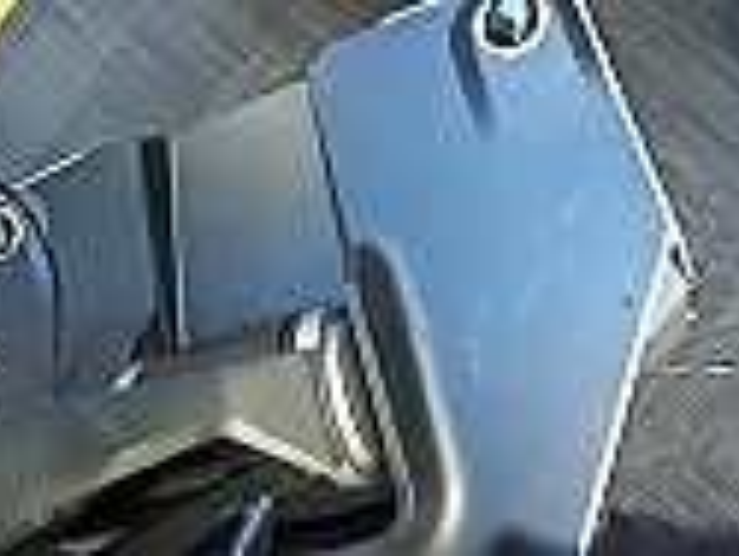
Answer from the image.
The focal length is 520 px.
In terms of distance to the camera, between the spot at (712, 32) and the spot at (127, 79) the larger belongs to the spot at (127, 79).
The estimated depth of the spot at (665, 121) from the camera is 64 centimetres.
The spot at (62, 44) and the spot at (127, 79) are 16 centimetres apart.
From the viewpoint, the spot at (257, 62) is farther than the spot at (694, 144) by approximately 16 centimetres.
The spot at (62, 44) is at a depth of 88 centimetres.
